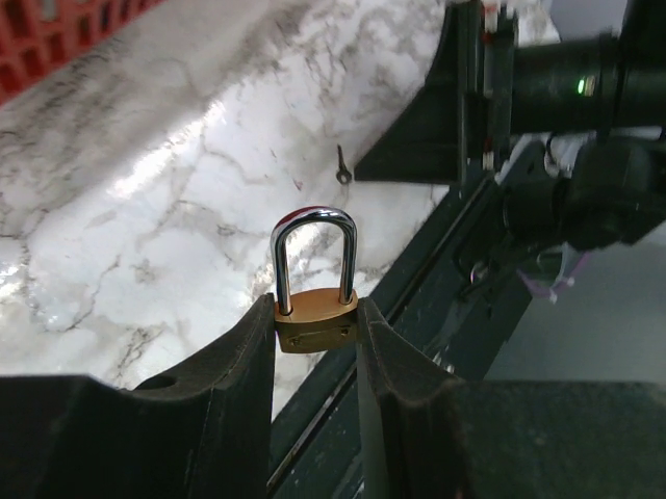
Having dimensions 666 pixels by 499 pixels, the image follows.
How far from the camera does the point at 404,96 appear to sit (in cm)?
38.1

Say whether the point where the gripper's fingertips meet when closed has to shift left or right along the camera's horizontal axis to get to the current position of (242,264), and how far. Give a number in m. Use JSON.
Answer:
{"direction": "left", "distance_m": 0.062}

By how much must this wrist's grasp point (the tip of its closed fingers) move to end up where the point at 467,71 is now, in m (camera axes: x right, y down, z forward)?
(0.079, -0.120, 0.074)

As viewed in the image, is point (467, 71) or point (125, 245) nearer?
point (467, 71)

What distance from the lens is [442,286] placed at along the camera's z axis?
39.3cm

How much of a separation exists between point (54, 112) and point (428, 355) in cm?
34.2

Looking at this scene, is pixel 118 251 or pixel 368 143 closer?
pixel 118 251

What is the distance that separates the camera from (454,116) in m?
0.246

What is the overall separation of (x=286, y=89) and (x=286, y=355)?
208 mm

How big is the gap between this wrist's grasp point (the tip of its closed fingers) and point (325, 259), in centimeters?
18.3

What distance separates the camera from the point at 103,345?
25.2 centimetres

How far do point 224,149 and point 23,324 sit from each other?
6.56 inches

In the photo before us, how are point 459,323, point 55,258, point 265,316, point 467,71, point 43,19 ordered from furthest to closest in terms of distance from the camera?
1. point 459,323
2. point 55,258
3. point 467,71
4. point 43,19
5. point 265,316

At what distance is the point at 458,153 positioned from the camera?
9.79 inches

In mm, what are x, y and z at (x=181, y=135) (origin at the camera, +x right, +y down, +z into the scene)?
(-107, -83, 282)

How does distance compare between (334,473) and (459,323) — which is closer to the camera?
(334,473)

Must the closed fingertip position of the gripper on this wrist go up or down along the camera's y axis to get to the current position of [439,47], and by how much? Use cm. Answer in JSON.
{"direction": "up", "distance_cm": 13.7}

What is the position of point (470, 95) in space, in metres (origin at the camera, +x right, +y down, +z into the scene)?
(0.078, -0.092, 0.233)

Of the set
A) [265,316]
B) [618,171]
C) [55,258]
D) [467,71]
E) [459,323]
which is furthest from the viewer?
[459,323]

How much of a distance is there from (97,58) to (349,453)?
342mm

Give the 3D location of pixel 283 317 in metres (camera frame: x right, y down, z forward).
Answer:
(-0.017, 0.021, 0.133)

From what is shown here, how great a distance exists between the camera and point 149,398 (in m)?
0.041

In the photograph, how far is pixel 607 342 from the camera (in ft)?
1.723

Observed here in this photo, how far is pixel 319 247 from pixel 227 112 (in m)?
0.124

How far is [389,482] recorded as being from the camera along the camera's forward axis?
0.065 meters

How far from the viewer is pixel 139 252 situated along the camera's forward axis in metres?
0.266

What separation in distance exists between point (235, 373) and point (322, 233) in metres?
0.254
